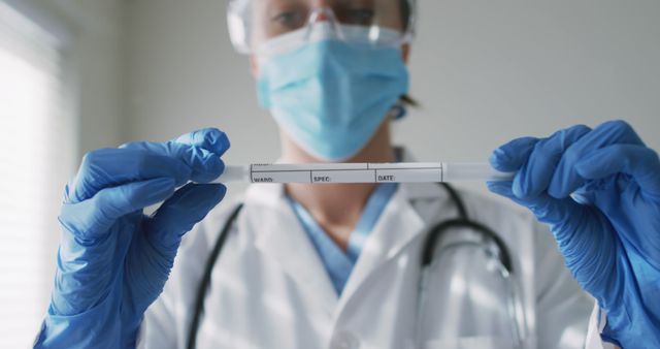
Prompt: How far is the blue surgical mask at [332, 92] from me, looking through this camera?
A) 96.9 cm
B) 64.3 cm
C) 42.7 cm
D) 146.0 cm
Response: B) 64.3 cm

